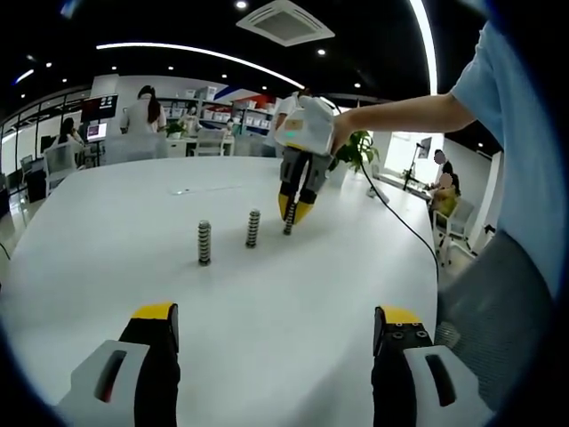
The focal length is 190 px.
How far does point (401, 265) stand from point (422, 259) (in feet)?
0.339

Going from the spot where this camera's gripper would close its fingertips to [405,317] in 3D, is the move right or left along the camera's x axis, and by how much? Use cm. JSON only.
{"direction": "right", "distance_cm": 7.0}

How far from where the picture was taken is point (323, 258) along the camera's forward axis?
288 millimetres

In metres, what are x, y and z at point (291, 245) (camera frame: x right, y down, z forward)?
(0.019, 0.039, 0.309)

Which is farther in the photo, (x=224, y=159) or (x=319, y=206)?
(x=224, y=159)

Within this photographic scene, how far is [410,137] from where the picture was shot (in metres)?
4.102

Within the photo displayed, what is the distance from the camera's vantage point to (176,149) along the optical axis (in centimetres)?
241.8

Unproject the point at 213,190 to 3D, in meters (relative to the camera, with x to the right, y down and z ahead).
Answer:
(-0.180, -0.083, 0.486)

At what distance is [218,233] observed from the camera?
29.7 centimetres

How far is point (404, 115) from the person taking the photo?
0.221 metres

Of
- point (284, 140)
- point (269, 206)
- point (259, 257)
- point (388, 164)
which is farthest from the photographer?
point (388, 164)

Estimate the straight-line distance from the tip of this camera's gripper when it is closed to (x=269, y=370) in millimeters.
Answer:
64

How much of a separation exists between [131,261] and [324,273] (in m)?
0.268

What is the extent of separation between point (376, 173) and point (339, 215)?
3.481 metres

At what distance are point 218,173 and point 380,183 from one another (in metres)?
1.415

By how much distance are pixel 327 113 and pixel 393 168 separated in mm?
5638

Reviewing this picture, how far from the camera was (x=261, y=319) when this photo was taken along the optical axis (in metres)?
0.167

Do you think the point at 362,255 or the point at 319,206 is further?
the point at 319,206

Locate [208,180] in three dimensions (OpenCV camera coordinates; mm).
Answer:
(-234, -135, 574)

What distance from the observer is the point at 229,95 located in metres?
4.902

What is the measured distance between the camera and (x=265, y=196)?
0.516 metres

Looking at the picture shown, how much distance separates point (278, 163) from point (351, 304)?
1144mm

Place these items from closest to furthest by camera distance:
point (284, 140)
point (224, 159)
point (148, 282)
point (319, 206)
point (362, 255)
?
point (148, 282), point (284, 140), point (362, 255), point (319, 206), point (224, 159)

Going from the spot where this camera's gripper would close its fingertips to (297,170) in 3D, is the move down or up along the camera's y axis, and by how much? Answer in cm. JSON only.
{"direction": "up", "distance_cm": 14.3}

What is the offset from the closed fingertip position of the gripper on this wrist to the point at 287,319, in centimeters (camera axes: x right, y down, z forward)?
(0.4, 4.1, 5.6)

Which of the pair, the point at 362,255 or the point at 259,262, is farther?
the point at 362,255

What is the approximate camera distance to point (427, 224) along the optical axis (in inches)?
24.68
